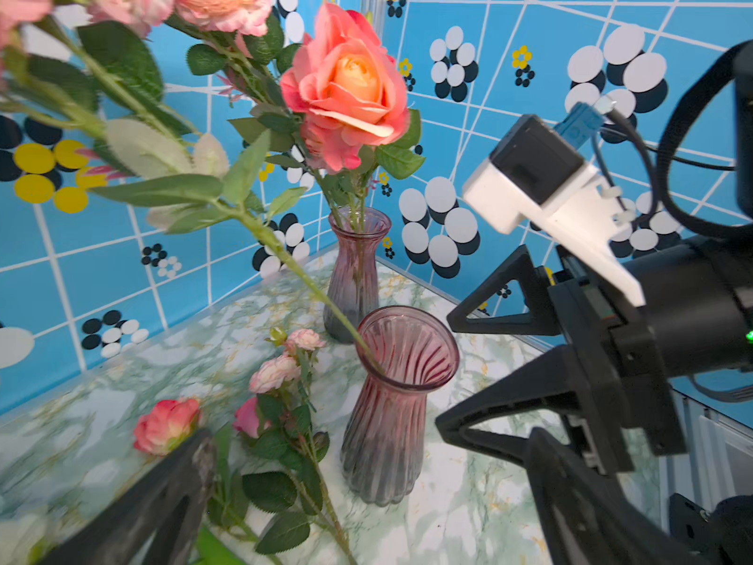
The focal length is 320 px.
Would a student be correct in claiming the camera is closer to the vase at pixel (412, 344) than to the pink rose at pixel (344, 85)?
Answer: no
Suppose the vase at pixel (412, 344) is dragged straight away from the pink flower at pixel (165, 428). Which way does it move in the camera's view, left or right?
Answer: right
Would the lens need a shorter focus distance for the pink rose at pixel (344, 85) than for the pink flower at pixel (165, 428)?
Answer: yes
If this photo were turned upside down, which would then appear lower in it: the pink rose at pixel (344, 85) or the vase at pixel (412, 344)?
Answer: the pink rose
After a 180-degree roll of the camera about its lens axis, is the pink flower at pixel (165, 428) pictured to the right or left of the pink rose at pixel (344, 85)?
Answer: right
